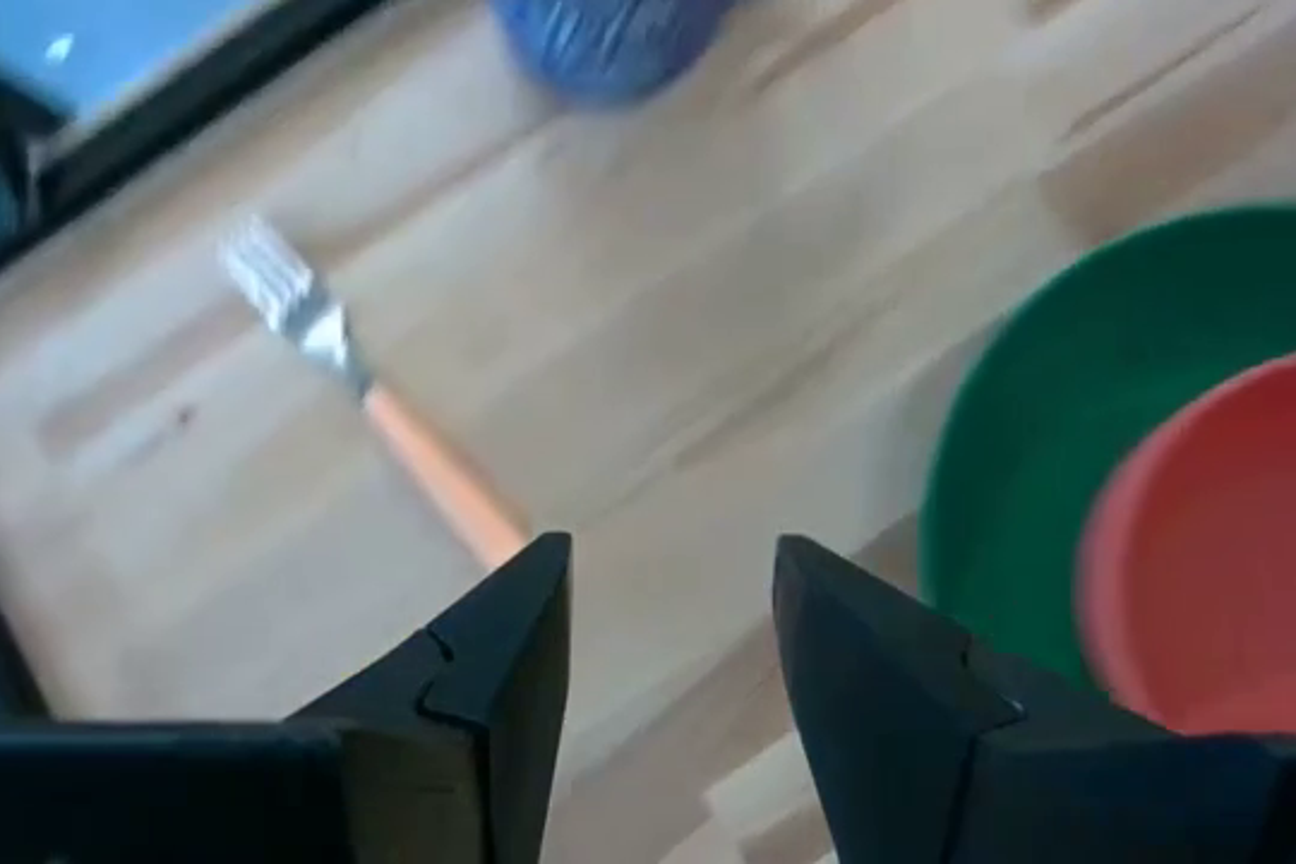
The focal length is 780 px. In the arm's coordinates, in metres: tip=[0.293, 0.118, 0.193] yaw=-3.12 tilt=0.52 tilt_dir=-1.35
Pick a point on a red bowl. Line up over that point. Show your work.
Red bowl: pixel (1225, 596)
Spot straight below the gripper: (700, 567)
Gap right in the image ≈ 0.186 m
Gap up in the image ≈ -0.010 m
Image right, in the arm's axes = (cos(yaw), sin(yaw)) = (cos(-3.12), sin(-3.12)) = (-1.000, -0.022)
Image up, in the arm's axes = (-sin(yaw), cos(yaw)) = (0.022, -1.000)
Move = gap right × image right + gap up × image up = 0.186 × (-1.000, -0.022) + (-0.010) × (0.022, -1.000) = (-0.186, 0.006) m
New position = tip + move = (0.293, 0.118) + (-0.186, 0.006) = (0.107, 0.124) m
Length of the move = √((-0.186)² + 0.006²) = 0.186 m
Lined up before moving (within 0.02 m)? 0.186 ≥ 0.02, so no
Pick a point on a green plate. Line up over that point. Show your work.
Green plate: pixel (1237, 286)
Spot straight below the gripper: (700, 567)
Gap right in the image ≈ 0.204 m
Gap up in the image ≈ 0.105 m
Image right, in the arm's axes = (cos(yaw), sin(yaw)) = (cos(-3.12), sin(-3.12)) = (-1.000, -0.022)
Image up, in the arm's axes = (-sin(yaw), cos(yaw)) = (0.022, -1.000)
Move = gap right × image right + gap up × image up = 0.204 × (-1.000, -0.022) + 0.105 × (0.022, -1.000) = (-0.202, -0.109) m
New position = tip + move = (0.293, 0.118) + (-0.202, -0.109) = (0.091, 0.009) m
Length of the move = √((-0.202)² + (-0.109)²) = 0.230 m
Lined up before moving (within 0.02 m)? 0.230 ≥ 0.02, so no
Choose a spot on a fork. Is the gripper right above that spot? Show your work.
Fork: pixel (282, 286)
Spot straight below the gripper: (700, 567)
Gap right in the image ≈ -0.185 m
Gap up in the image ≈ 0.125 m
Image right, in the arm's axes = (cos(yaw), sin(yaw)) = (cos(-3.12), sin(-3.12)) = (-1.000, -0.022)
Image up, in the arm's axes = (-sin(yaw), cos(yaw)) = (0.022, -1.000)
Move = gap right × image right + gap up × image up = -0.185 × (-1.000, -0.022) + 0.125 × (0.022, -1.000) = (0.188, -0.121) m
New position = tip + move = (0.293, 0.118) + (0.188, -0.121) = (0.481, -0.003) m
Length of the move = √(0.188² + (-0.121)²) = 0.224 m
Lined up (within 0.02 m)? 0.224 ≥ 0.02, so no
